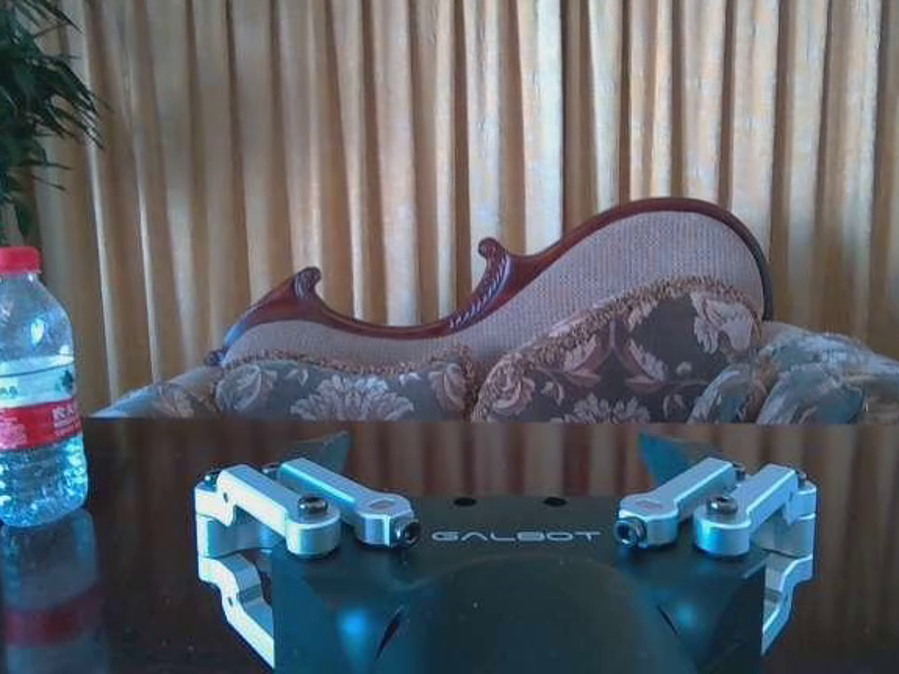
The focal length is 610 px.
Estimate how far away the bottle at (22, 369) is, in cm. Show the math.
Actual size ≈ 20.9 cm
Edges: (8, 247), (40, 526)
Size in the image = √((40 - 8)² + (526 - 247)²) = 281 px
Depth = focal length · actual size / size in the image = 610 · 20.9 / 281 = 45.4 cm
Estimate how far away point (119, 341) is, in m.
2.492
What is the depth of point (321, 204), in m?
2.363
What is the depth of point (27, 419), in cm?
43.9
